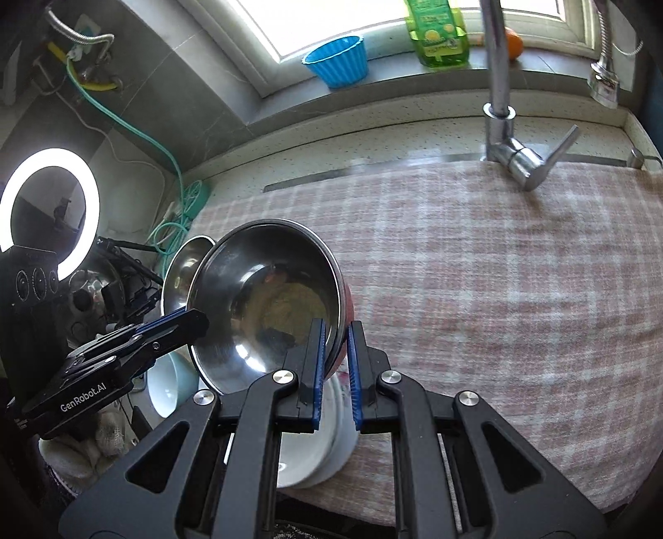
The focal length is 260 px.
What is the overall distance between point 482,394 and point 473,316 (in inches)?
2.91

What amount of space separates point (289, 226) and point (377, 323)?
0.15m

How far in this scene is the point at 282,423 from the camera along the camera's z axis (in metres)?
0.06

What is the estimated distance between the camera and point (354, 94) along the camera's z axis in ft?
1.18

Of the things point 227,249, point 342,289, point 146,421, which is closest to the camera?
point 342,289

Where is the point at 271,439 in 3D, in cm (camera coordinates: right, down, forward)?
(-1.5, 4.5, 5.2)

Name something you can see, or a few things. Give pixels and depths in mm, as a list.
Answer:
- pale blue bowl (170, 386): 304 mm
- larger steel bowl (182, 265): 330 mm
- tap (505, 124): 195 mm
- pink checked cloth (497, 269): 210 mm

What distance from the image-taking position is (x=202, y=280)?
0.16m

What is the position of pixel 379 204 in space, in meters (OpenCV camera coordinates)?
(0.058, -0.070, 0.301)

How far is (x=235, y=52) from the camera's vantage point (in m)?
0.38

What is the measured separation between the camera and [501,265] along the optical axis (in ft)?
0.69

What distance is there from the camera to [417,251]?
25.7cm

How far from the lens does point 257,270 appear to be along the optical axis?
6.70 inches

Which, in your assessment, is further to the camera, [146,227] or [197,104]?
[146,227]

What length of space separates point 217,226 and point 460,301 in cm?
41.0

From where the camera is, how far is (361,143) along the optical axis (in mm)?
405

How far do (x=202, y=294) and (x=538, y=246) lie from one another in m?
0.30

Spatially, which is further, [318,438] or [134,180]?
[134,180]
